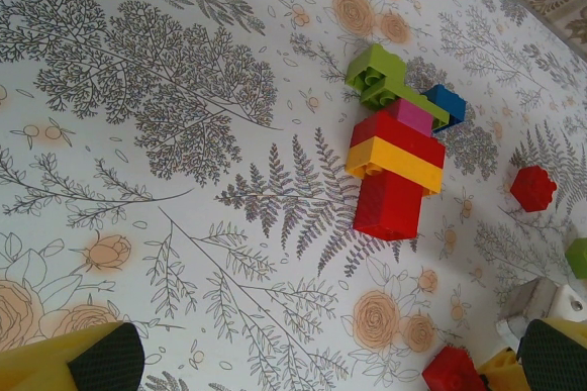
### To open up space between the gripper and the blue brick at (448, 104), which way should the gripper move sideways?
left

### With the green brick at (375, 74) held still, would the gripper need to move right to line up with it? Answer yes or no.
yes

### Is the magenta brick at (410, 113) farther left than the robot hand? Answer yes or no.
no

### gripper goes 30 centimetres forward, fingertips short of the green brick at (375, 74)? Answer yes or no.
no

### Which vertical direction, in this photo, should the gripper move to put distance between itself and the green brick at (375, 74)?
down

